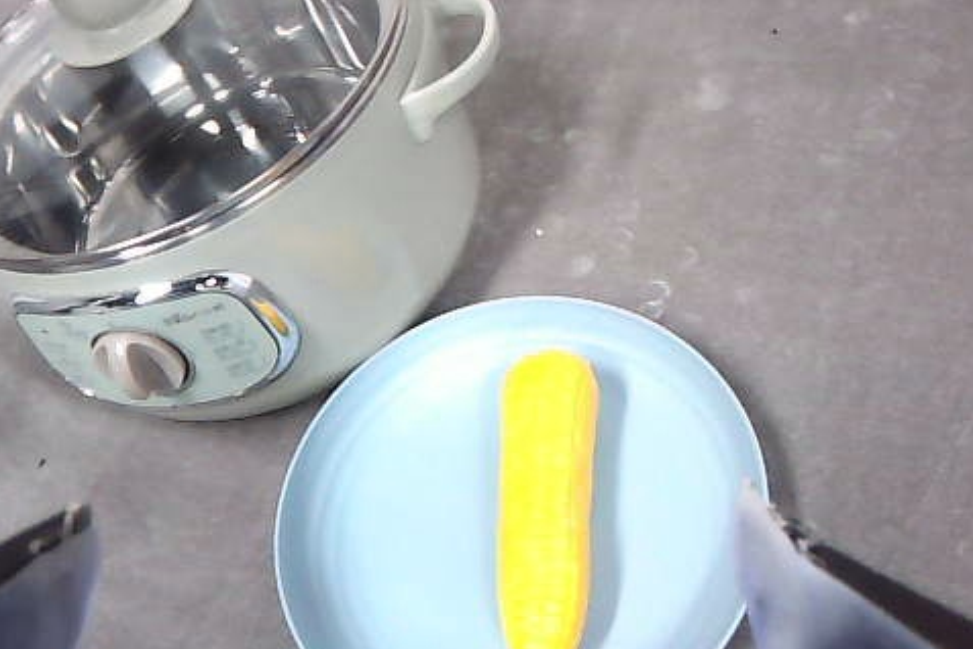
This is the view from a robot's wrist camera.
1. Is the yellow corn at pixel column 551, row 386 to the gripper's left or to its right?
Right
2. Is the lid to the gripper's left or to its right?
Left
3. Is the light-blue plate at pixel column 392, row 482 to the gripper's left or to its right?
Left
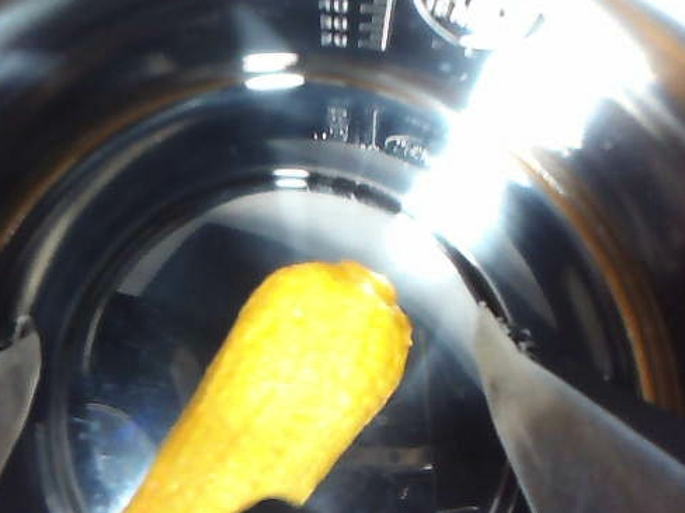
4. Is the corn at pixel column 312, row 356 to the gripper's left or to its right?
Right
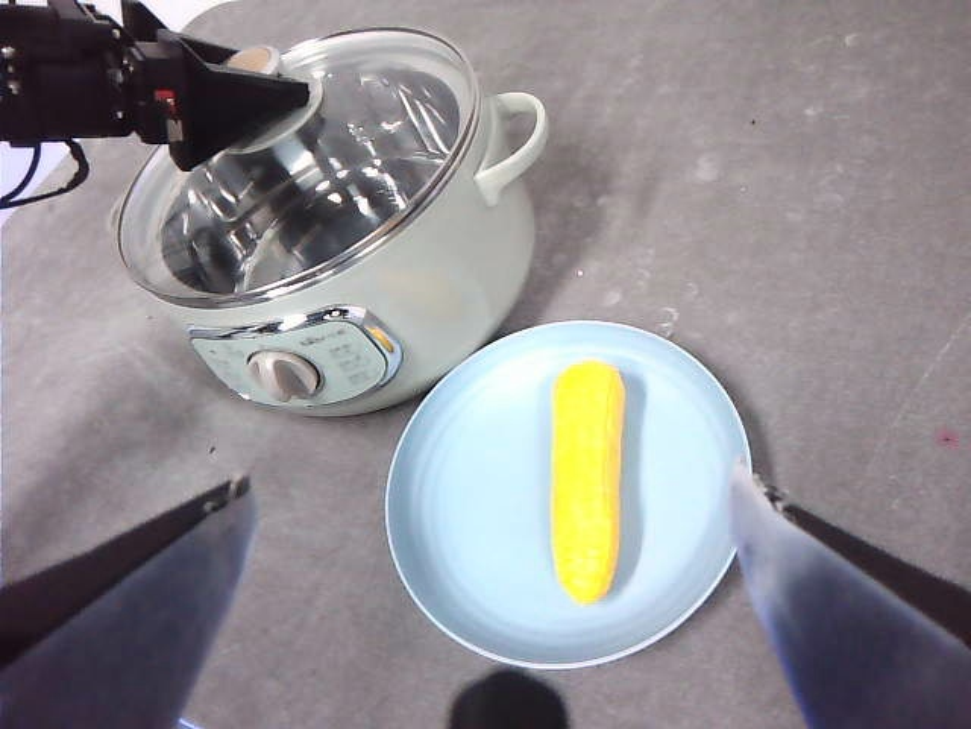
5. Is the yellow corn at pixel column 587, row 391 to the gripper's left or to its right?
Right
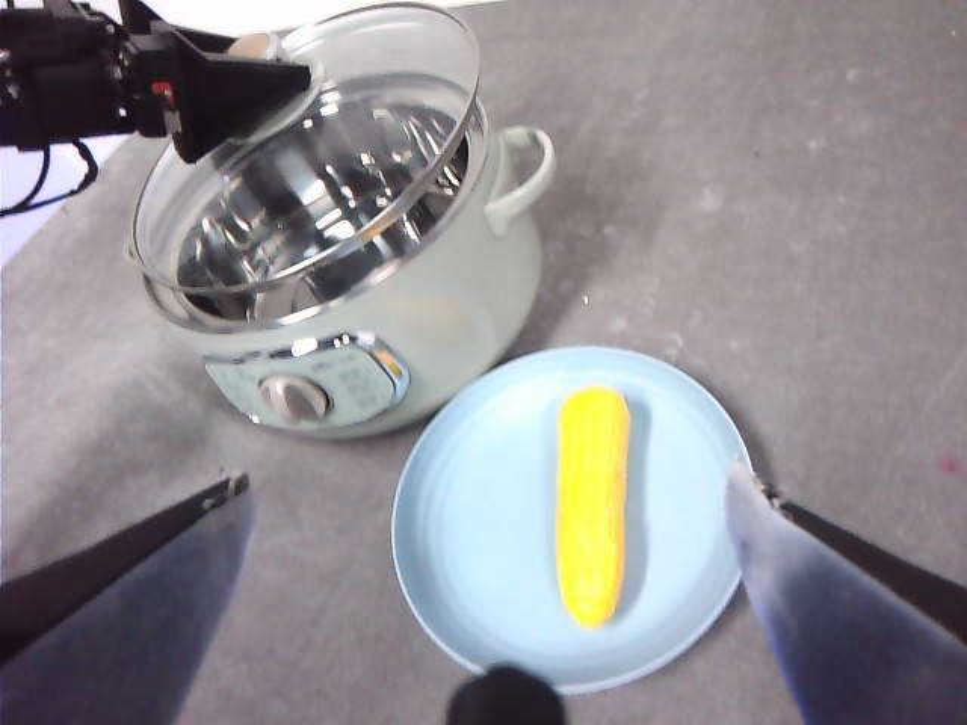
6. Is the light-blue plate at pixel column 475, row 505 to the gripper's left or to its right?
Left
